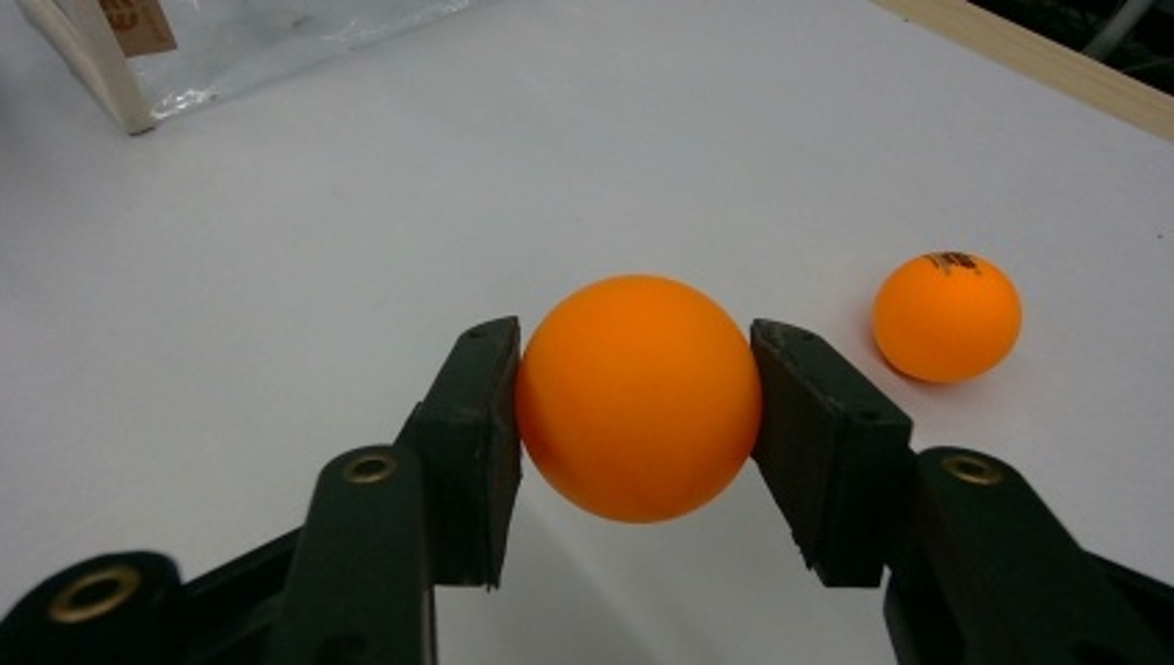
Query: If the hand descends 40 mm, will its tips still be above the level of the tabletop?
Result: yes
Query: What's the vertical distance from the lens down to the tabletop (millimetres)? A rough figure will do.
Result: approx. 165 mm
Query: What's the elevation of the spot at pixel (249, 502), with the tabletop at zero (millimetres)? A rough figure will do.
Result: approx. 0 mm
